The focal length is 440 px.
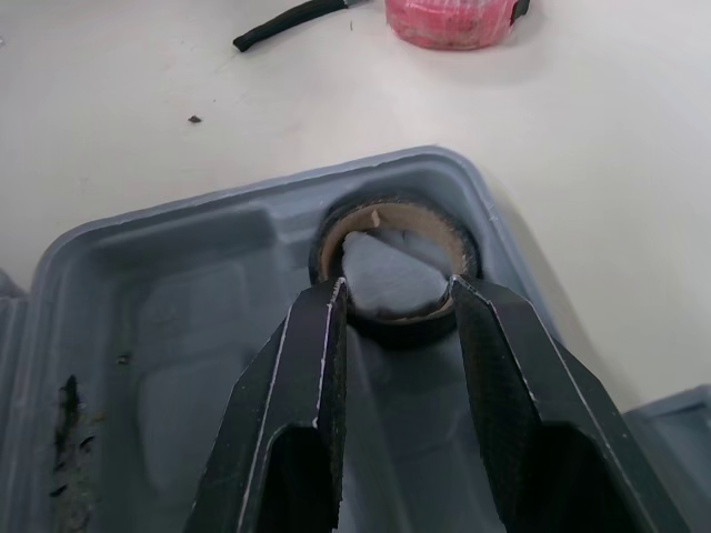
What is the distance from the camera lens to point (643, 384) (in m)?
0.10

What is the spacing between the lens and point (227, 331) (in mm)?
115

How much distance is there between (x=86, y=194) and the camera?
15.2 centimetres

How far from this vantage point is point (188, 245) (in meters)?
0.12

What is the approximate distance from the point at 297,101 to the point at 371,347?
0.349 ft

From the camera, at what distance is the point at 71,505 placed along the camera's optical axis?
0.10 m

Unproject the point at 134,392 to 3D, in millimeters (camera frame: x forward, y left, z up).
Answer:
(109, 55, -31)

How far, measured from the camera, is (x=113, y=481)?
0.10m

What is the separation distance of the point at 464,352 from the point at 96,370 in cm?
9.1

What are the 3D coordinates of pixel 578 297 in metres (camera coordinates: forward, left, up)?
(0.119, -0.061, -0.008)

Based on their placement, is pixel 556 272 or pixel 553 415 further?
pixel 556 272

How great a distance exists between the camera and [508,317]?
0.234 feet

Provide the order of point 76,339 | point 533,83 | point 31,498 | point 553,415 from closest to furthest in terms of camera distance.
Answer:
1. point 553,415
2. point 31,498
3. point 76,339
4. point 533,83

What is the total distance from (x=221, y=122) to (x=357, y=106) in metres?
0.05

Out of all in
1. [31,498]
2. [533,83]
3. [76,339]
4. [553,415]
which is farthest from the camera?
[533,83]

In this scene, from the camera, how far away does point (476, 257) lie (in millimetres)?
113

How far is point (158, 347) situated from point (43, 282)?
0.03 metres

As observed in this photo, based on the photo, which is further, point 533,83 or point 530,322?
point 533,83

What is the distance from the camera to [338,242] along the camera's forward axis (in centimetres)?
12.0

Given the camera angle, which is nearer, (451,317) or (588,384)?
(588,384)

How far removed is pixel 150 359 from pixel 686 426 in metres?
0.13

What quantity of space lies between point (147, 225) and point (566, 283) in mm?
116

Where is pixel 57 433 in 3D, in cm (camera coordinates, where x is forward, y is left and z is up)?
(9.8, 6.7, -3.8)
